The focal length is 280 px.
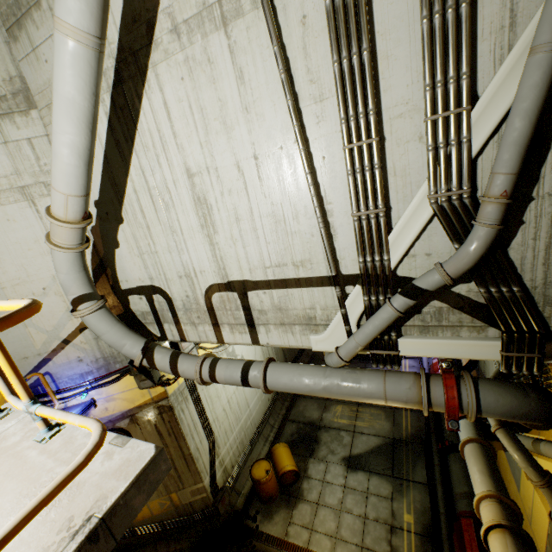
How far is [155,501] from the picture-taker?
8.35 meters

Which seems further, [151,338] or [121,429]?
[121,429]

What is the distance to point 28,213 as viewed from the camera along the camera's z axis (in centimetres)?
579

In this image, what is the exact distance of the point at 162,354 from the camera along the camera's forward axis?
582 centimetres

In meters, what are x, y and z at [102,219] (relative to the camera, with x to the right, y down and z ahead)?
(-3.67, -1.19, 5.83)

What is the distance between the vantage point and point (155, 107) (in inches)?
173

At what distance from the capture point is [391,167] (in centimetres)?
346

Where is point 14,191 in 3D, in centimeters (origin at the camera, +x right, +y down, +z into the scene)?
(-535, -174, 564)

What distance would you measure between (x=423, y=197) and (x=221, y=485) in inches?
415

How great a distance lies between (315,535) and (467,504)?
4.45 m

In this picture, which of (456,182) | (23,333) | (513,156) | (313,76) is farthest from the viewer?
(23,333)

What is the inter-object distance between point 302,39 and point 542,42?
2.35 metres

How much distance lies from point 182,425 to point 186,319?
395 cm

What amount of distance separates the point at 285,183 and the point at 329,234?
979mm

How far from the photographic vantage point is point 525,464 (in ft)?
14.2

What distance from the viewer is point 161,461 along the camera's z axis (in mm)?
2086

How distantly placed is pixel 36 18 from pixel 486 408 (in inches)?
358

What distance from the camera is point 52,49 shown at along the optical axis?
4.77 metres

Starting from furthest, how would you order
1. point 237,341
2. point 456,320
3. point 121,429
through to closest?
point 121,429 > point 237,341 > point 456,320

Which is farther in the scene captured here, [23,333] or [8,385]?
[23,333]

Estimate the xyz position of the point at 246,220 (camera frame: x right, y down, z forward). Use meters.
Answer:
(-0.49, -0.91, 4.52)

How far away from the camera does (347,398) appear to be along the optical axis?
4.35m

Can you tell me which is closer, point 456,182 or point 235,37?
point 456,182
